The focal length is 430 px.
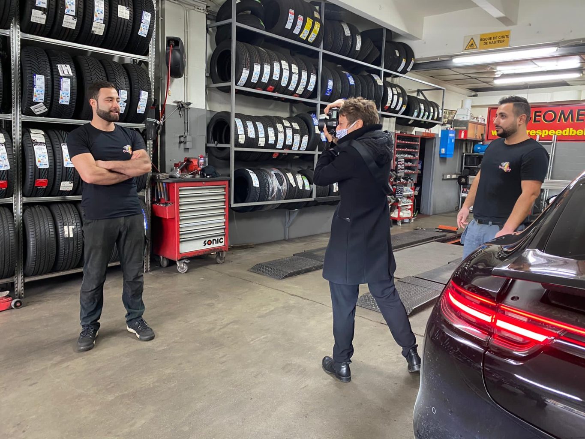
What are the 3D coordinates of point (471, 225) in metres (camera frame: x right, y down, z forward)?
(1.31, 0.05, 3.11)

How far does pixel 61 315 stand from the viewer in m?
3.40

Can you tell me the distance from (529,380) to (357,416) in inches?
53.6

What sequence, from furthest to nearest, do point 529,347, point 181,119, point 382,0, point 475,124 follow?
point 475,124, point 382,0, point 181,119, point 529,347

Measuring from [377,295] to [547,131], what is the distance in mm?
5767

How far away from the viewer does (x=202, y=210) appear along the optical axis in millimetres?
4762

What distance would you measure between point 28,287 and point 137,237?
183 cm

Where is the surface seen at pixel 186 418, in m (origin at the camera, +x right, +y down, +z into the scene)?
(-0.53, 1.00, 2.14)

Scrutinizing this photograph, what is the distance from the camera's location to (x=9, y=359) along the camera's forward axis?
2.69 metres

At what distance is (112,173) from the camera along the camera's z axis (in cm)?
281

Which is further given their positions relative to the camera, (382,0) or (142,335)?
(382,0)

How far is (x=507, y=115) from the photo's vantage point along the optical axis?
2812 mm

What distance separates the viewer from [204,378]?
253cm

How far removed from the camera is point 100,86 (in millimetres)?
2824

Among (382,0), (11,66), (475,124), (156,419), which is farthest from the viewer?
(475,124)

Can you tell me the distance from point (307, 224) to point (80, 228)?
13.0 ft

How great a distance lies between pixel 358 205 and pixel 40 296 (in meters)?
3.13

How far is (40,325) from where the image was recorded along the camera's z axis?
321cm

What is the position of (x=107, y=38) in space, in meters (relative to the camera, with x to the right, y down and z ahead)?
(-1.76, -1.72, 4.06)

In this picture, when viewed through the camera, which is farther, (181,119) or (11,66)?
(181,119)

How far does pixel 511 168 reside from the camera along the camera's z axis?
2.82 m

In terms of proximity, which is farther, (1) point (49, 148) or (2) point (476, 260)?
(1) point (49, 148)

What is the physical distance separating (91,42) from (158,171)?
4.78ft
